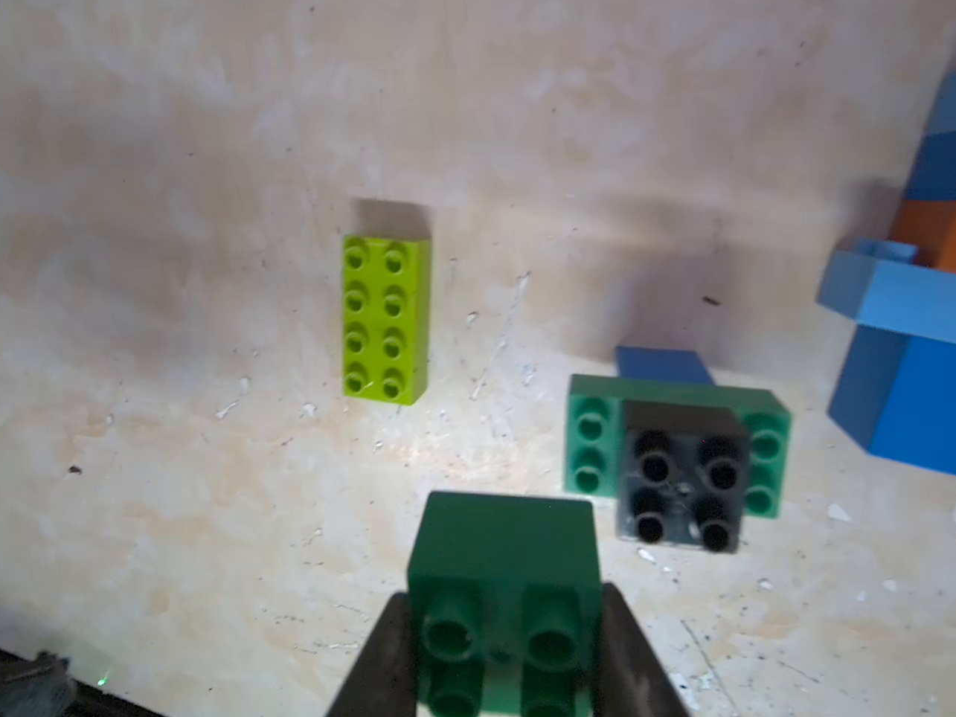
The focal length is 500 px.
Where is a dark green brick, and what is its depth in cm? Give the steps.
Pixel: (504, 551)
Opposite edges: (411, 606), (598, 620)
Span in pixels = √((598 - 411)² + (620 - 606)²) = 188 px
True span ≈ 3.0 cm
Depth = focal length · true span / span in pixels = 500 · 3.0 / 188 = 8.0 cm
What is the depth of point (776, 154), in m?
0.18
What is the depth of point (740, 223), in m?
0.19
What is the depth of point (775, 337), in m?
0.19
